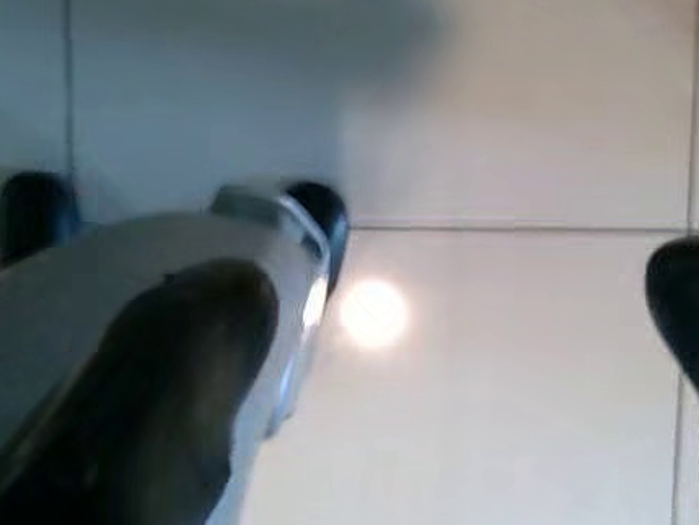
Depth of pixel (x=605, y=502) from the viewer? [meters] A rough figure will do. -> About 0.65 m
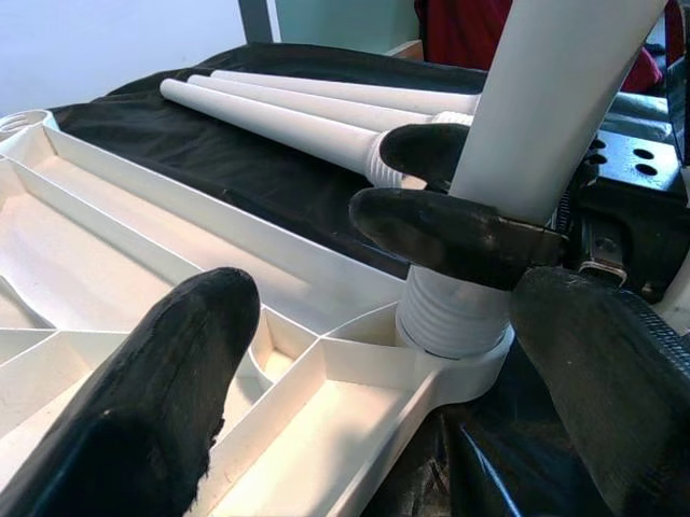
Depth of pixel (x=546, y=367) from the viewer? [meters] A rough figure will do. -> About 0.09 m
